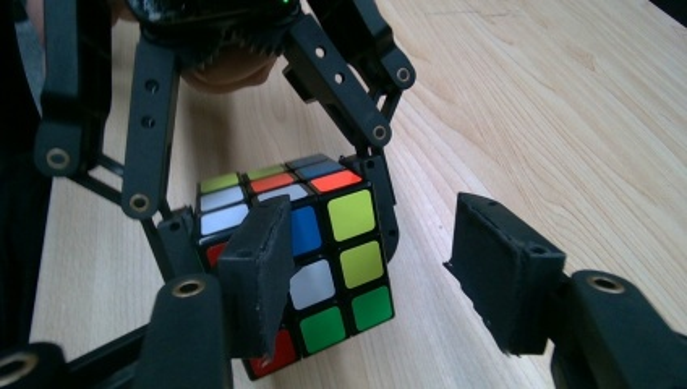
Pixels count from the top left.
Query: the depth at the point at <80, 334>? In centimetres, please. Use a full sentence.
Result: The estimated depth of the point at <80, 334> from the camera is 14.6 cm.
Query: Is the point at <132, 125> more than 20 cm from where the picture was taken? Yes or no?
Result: No
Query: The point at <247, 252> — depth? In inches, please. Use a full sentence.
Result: The z-distance from the camera to the point at <247, 252> is 2.6 in.
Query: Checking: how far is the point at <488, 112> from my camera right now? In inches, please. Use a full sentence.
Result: The estimated depth of the point at <488, 112> from the camera is 10.3 in.
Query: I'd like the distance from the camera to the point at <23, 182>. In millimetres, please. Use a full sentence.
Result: The point at <23, 182> appears at a camera distance of 262 mm.
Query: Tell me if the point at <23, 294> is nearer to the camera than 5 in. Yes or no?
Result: No
